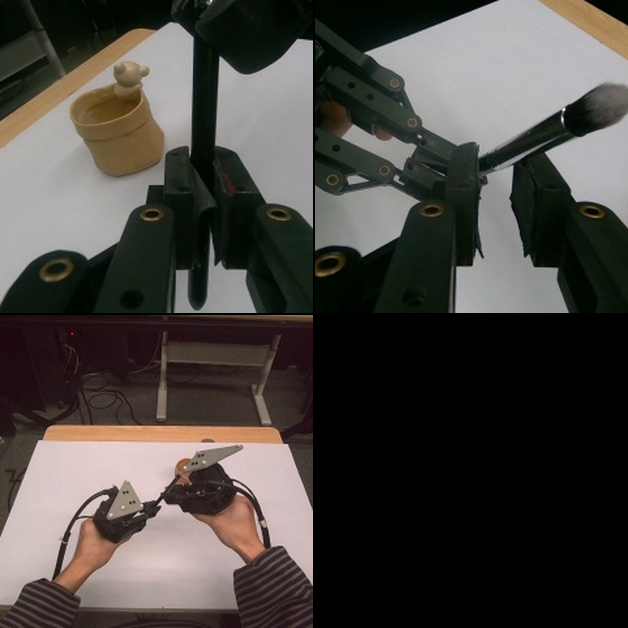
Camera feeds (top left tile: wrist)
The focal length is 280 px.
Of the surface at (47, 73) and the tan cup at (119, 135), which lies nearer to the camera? The tan cup at (119, 135) is nearer.
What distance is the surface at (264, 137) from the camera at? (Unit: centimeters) The camera is 31.3 cm from the surface at (264, 137).
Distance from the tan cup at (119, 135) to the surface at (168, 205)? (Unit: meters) About 0.198 m.
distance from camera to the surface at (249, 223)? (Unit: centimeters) 7.7 cm, roughly.
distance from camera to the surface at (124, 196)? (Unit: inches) 11.7 in or so.
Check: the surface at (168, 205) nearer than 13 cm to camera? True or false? true
